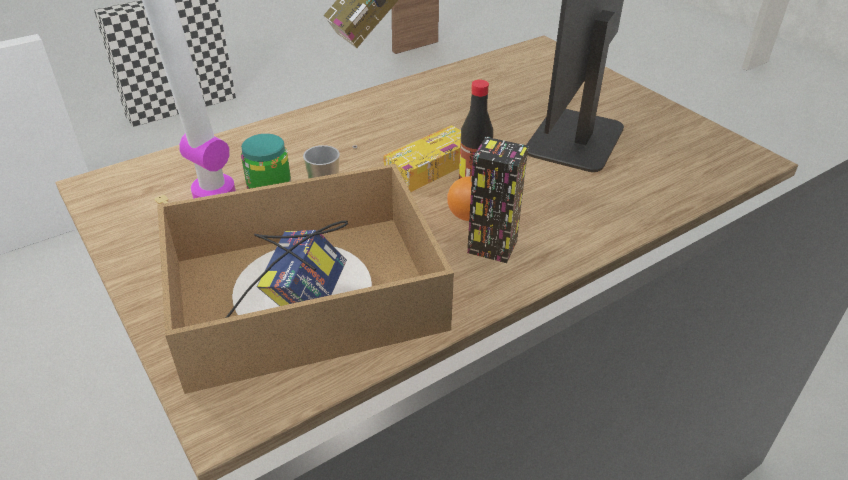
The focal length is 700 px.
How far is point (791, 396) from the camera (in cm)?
163.9
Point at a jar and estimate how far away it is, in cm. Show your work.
Pixel: (265, 161)
Edge pixels: (242, 163), (287, 155)
Apparent span = √((287 − 242)² + (163 − 155)²) = 46 px
Physical span ≈ 8.0 cm
Distance from the camera = focal length × physical span ÷ apparent span = 700 × 8.0 ÷ 46 = 121.7 cm
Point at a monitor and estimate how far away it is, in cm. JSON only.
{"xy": [568, 75], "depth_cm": 126.6}
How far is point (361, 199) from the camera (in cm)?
124.6
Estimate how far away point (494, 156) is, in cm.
110.3
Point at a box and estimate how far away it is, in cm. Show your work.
Pixel: (496, 198)
Edge pixels: (471, 197), (521, 202)
Apparent span = √((521 − 471)² + (202 − 197)²) = 50 px
Physical span ≈ 8.2 cm
Distance from the camera = focal length × physical span ÷ apparent span = 700 × 8.2 ÷ 50 = 114.8 cm
